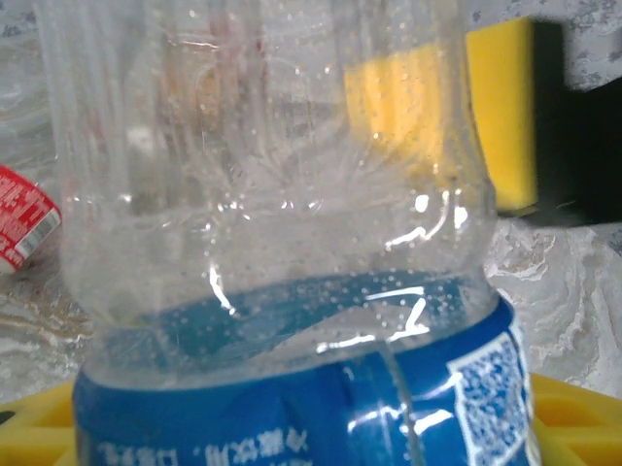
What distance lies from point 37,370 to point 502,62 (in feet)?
0.99

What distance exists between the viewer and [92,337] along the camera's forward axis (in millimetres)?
261

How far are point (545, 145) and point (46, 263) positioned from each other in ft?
1.03

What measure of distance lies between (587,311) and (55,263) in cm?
54.4

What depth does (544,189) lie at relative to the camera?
0.392 feet

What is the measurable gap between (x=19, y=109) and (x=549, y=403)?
412mm

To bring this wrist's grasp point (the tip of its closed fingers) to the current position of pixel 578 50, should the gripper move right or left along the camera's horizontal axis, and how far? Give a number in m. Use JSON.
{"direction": "right", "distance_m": 0.333}

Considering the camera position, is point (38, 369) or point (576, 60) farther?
point (576, 60)

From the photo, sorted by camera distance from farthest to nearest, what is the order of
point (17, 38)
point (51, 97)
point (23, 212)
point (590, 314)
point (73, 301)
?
1. point (590, 314)
2. point (17, 38)
3. point (51, 97)
4. point (73, 301)
5. point (23, 212)

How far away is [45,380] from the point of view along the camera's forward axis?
24.1cm

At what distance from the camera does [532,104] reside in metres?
0.12

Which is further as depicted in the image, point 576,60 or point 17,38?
point 576,60

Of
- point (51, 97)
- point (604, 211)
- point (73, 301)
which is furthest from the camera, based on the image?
point (51, 97)

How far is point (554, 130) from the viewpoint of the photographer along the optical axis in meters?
0.12

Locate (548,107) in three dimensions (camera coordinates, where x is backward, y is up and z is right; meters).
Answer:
(-0.118, 0.039, 0.073)

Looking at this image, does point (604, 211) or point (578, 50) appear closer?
point (604, 211)

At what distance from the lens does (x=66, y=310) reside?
0.865 ft

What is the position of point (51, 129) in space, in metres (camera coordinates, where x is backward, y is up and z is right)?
(-0.323, 0.089, -0.227)

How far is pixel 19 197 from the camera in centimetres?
23.3

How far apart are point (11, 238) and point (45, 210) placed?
26 millimetres

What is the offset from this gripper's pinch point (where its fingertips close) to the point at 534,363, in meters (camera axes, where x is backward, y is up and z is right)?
(-0.289, -0.097, 0.219)

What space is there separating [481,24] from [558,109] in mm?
522

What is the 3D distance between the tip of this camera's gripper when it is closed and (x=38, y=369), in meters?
0.24

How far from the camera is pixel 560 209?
0.398ft

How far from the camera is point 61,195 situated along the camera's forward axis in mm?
298

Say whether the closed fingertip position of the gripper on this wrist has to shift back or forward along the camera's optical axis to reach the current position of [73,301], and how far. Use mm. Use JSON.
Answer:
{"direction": "forward", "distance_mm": 175}

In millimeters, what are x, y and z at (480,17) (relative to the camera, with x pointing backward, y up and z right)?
(-538, 308, 235)
